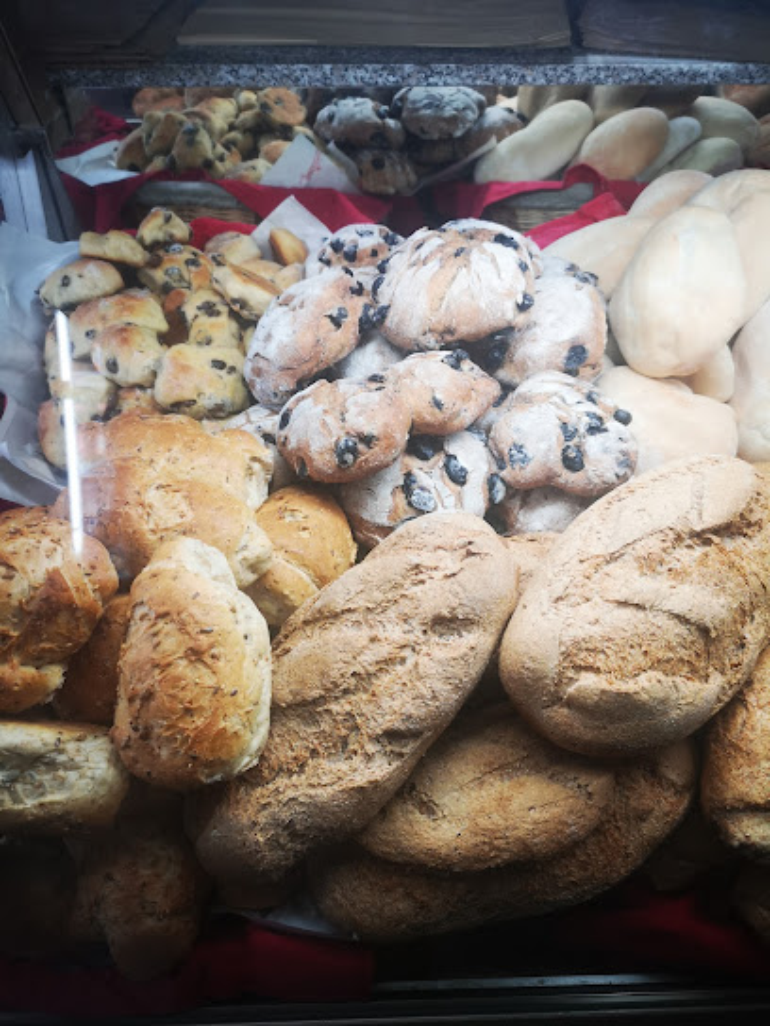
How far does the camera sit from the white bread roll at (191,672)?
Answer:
49.6 cm
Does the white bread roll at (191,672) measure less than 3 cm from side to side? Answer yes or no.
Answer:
No
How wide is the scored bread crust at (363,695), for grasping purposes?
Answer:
9.6 cm
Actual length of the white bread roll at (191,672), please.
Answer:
12.3 cm
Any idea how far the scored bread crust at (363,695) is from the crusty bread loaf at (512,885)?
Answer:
14.2 cm
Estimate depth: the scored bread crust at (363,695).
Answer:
52.7 cm
